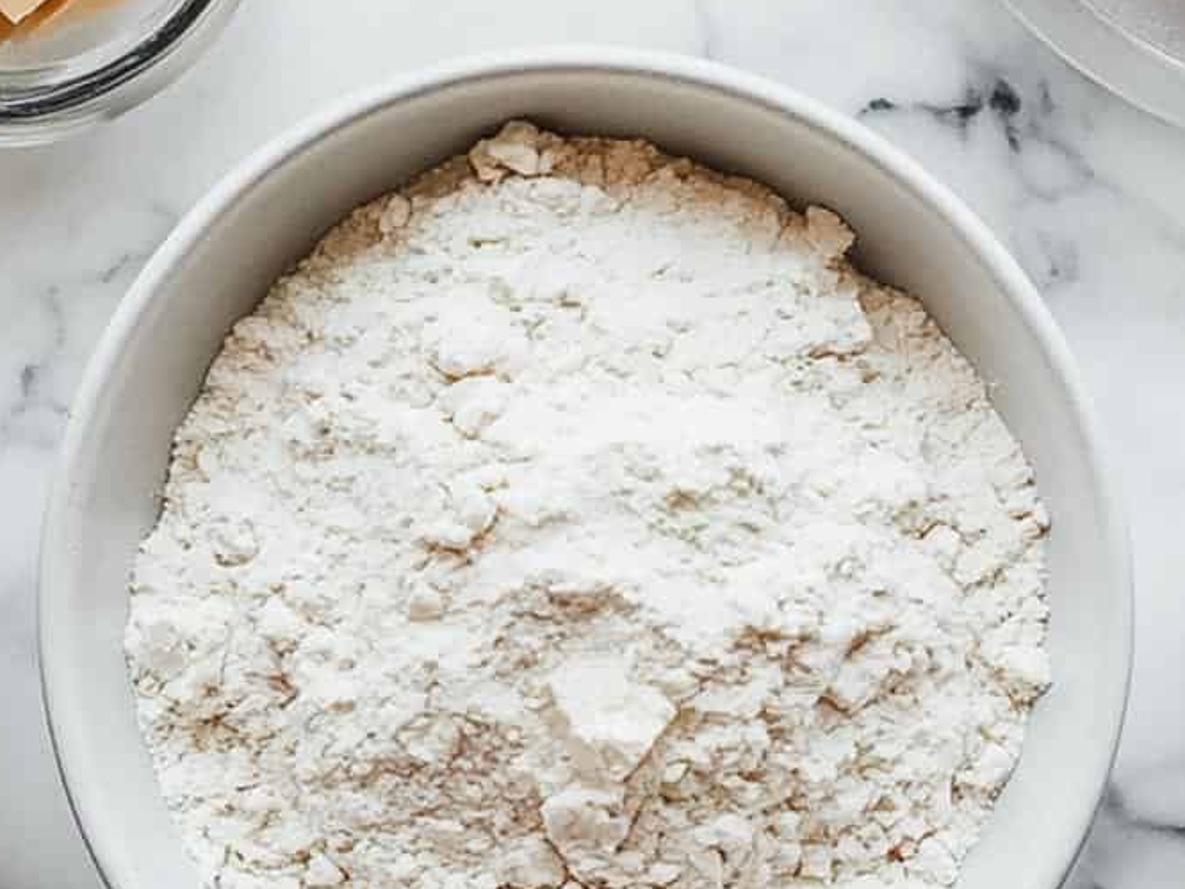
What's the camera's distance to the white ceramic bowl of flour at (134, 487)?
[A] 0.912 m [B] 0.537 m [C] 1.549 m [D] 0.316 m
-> [B]
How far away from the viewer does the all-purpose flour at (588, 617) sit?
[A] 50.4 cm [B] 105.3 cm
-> [A]
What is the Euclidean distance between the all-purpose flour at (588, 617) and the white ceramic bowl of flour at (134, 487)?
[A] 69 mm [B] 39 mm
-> [A]
